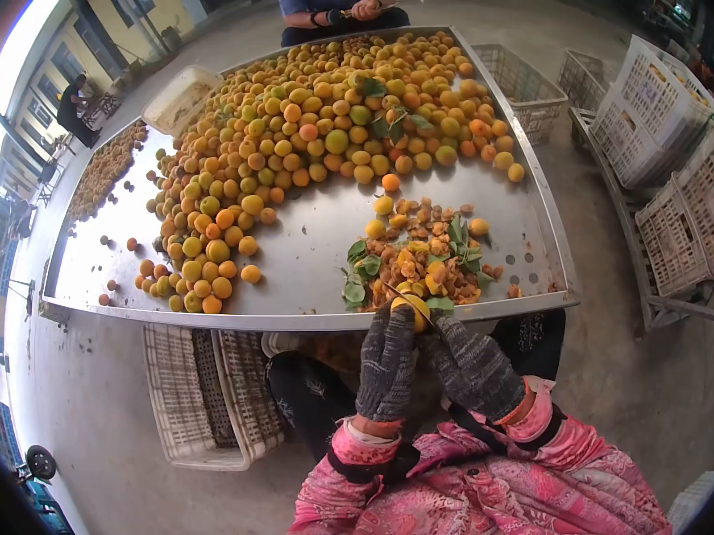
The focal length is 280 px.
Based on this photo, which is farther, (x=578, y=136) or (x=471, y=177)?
(x=578, y=136)

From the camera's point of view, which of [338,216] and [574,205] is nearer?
[338,216]

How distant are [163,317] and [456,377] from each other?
1.833ft

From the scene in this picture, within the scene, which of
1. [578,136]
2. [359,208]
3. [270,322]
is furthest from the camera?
[578,136]

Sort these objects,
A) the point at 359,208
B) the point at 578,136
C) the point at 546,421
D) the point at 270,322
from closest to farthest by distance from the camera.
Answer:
the point at 546,421, the point at 270,322, the point at 359,208, the point at 578,136

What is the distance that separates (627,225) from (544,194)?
0.612m

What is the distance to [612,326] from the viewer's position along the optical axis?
0.613 metres

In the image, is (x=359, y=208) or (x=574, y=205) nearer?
(x=359, y=208)

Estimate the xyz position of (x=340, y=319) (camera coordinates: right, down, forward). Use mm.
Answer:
(-25, 77, 404)

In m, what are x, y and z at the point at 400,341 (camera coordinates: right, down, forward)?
(0.040, 0.070, 0.247)

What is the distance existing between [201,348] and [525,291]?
104.2 centimetres

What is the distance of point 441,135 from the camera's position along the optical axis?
0.513 m

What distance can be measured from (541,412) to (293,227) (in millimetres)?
526

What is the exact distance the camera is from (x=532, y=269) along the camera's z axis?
1.396ft

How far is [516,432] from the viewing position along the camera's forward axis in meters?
0.219

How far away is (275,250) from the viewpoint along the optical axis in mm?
540

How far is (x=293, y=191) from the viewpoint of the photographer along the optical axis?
1.884 feet

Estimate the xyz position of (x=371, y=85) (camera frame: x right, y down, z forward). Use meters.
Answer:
(0.028, -0.386, 0.491)

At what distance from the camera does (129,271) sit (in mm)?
611

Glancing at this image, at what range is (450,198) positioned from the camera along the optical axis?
523 mm

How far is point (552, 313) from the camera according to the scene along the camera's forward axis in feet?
1.326

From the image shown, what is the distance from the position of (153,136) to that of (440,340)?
1.383m

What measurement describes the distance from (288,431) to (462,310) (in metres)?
0.740
